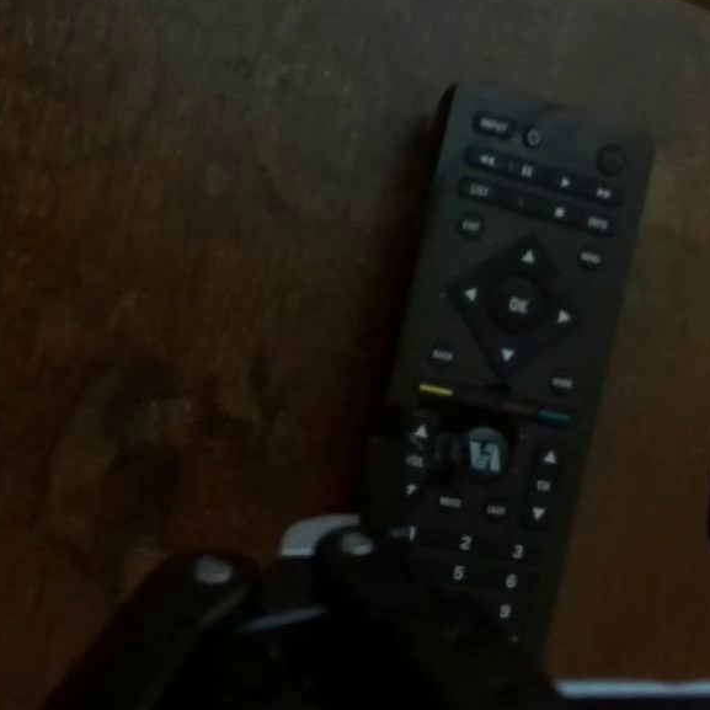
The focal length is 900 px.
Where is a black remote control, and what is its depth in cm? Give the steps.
Pixel: (544, 171)
Opposite edges: (399, 343), (600, 388)
Size in the image = √((600 − 399)² + (388 − 343)²) = 206 px
True size ≈ 5.2 cm
Distance = focal length × true size ÷ size in the image = 900 × 5.2 ÷ 206 = 22.7 cm
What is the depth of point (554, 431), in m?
0.223
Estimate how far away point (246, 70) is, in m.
0.227
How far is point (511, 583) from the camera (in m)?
0.223
